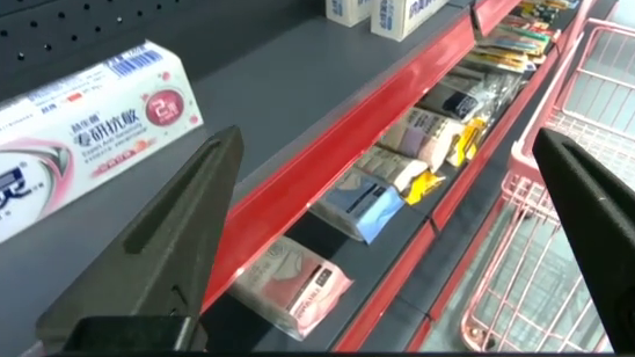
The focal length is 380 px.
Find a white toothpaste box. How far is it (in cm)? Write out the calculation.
Location: (80, 128)
Edge pixels: (47, 85), (103, 182)
Span in the image = √((103 - 47)² + (182 - 85)²) = 112 px
True span ≈ 6.8 cm
Depth = focal length · true span / span in the image = 380 · 6.8 / 112 = 23.1 cm
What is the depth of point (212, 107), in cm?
31.9
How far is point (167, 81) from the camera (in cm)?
26.3
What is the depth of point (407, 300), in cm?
104.2
